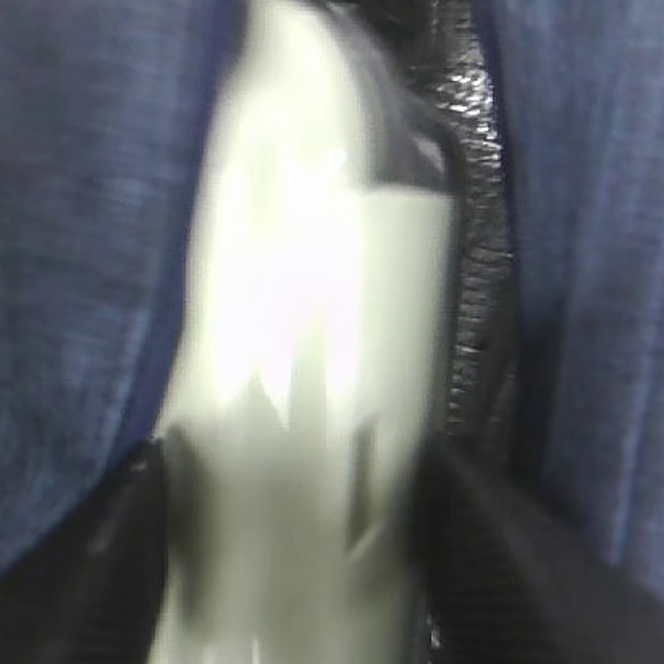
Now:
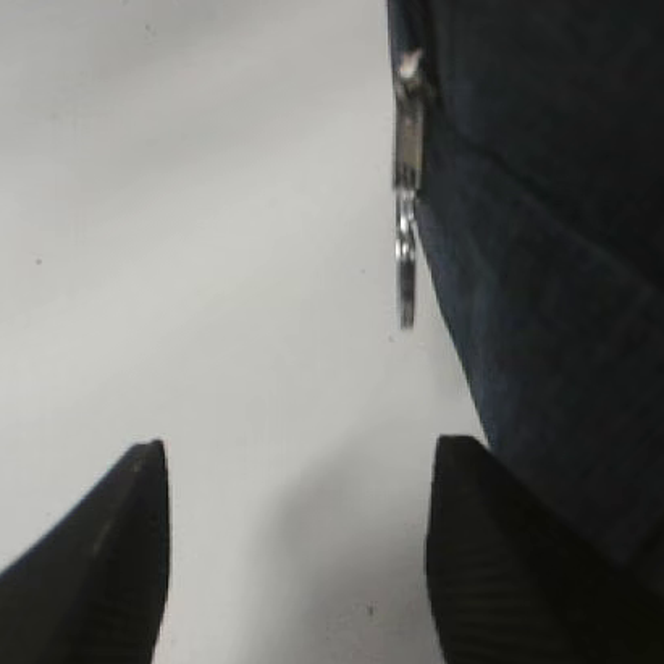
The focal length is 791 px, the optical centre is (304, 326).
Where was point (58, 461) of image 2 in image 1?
out of view
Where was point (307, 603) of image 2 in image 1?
out of view
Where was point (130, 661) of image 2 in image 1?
on the gripper
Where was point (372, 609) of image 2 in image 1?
out of view
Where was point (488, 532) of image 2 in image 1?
on the gripper
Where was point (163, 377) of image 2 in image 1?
out of view
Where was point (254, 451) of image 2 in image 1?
out of view
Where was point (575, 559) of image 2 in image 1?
on the gripper
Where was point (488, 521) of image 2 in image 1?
on the gripper
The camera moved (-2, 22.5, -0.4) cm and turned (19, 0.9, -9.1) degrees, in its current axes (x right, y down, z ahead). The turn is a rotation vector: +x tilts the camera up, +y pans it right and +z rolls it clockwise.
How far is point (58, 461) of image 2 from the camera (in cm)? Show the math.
In image 1: out of view, so can't triangulate
Depth by eye ≈ 19.9 cm
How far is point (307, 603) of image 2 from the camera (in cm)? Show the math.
In image 1: out of view, so can't triangulate
Depth by eye ≈ 17.0 cm
